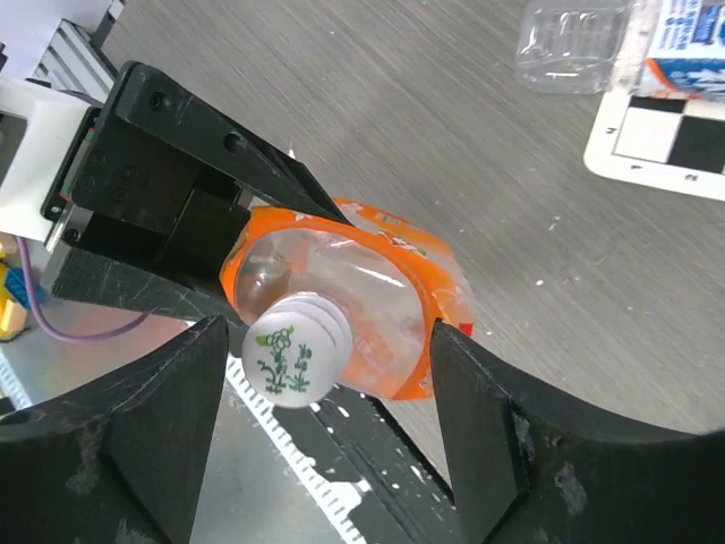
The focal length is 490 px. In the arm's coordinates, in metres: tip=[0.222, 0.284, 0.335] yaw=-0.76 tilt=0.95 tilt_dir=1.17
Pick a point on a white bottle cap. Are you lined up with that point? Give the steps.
White bottle cap: pixel (298, 342)
Spot straight below the gripper: (325, 328)
Error right in the picture: about -0.001 m
Error up in the picture: about -0.003 m
Picture right, in the arm's axes = (cos(yaw), sin(yaw)) = (cos(-0.76), sin(-0.76)) = (0.725, -0.689)
Picture up, in the arm's axes = (-sin(yaw), cos(yaw)) = (0.689, 0.725)
Move = error right * picture right + error up * picture up = -0.001 * (0.725, -0.689) + (-0.003) * (0.689, 0.725) = (-0.003, -0.001) m
Goal = tip + move = (0.222, 0.284) + (-0.003, -0.001) = (0.219, 0.283) m
Length of the move = sqrt((-0.003)^2 + (-0.001)^2) = 0.003 m
Lined up (within 0.02 m)? 0.003 < 0.02, so yes
